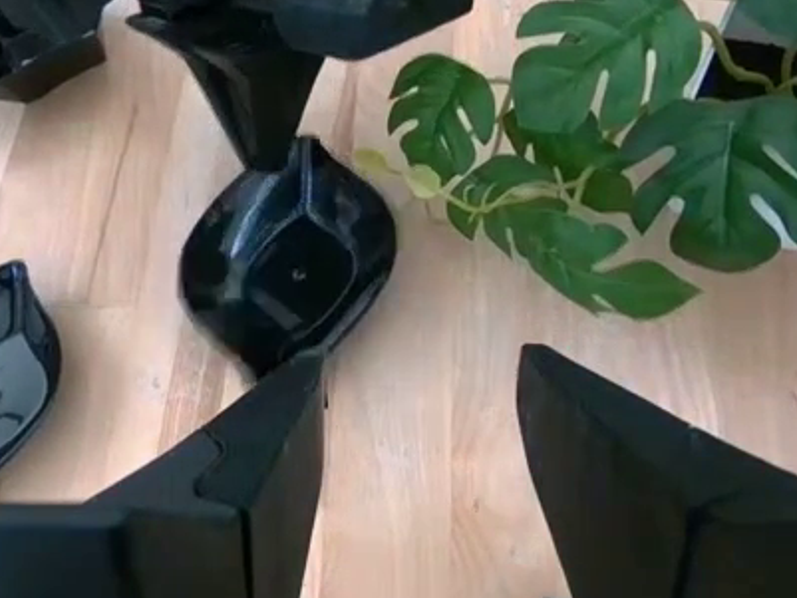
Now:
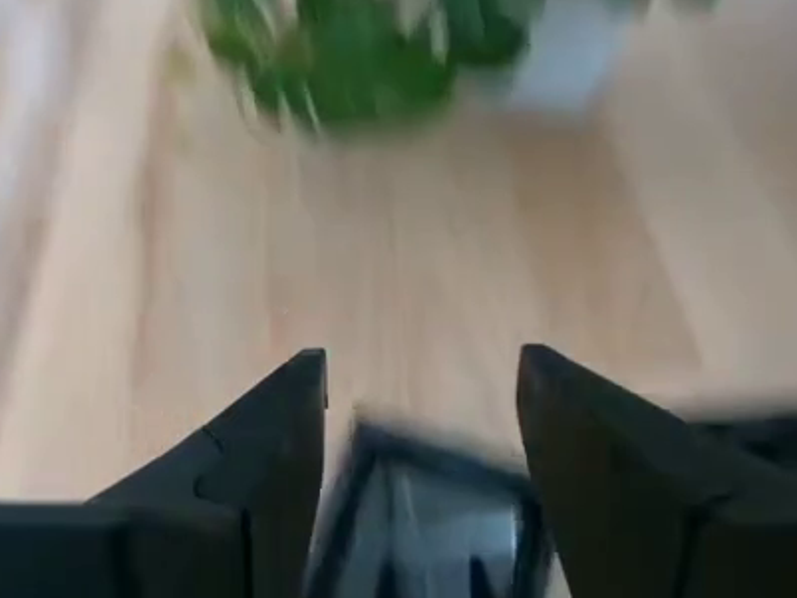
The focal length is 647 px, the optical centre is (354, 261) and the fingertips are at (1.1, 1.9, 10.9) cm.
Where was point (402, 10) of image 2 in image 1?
[634, 168]
